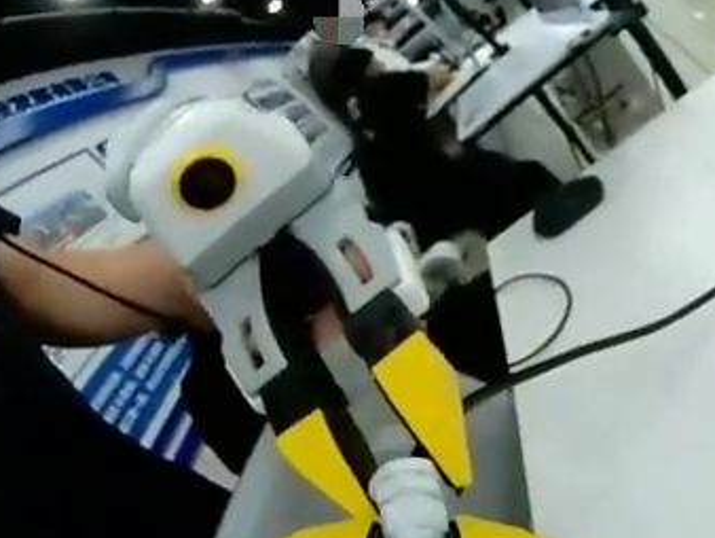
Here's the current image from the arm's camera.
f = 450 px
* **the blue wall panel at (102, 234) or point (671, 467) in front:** point (671, 467)
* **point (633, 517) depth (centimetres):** 18.9
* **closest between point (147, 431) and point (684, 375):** point (684, 375)
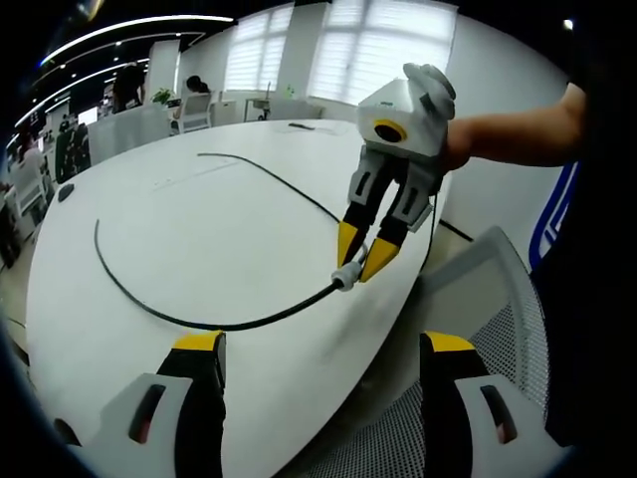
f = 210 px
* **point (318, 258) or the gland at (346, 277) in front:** gland at (346, 277)
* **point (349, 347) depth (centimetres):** 23.3
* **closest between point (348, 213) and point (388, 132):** point (388, 132)
